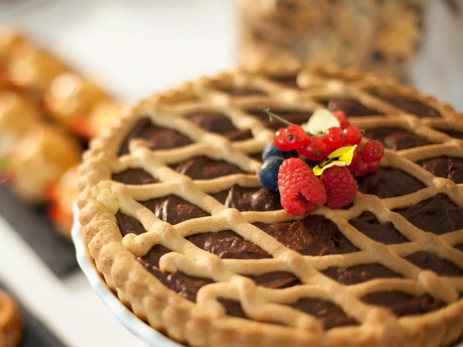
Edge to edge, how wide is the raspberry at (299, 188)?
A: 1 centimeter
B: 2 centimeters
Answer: B
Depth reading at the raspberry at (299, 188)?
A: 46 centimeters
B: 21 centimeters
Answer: A
